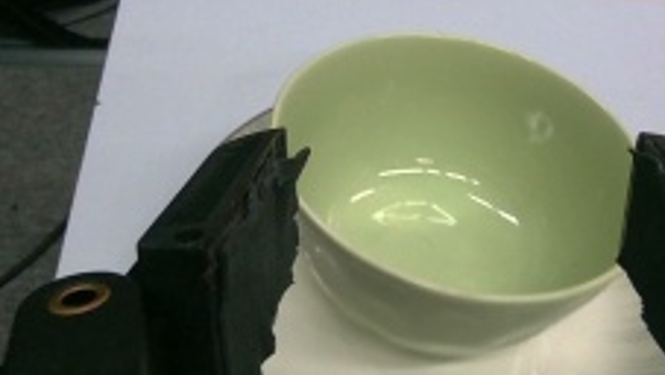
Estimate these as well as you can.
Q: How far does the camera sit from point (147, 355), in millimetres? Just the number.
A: 65
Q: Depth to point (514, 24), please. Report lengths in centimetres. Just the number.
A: 38.9
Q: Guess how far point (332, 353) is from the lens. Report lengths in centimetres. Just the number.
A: 21.9
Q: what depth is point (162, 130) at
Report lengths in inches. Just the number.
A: 11.7
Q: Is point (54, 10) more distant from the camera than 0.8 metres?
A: yes
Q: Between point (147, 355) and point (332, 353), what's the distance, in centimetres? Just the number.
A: 16.1
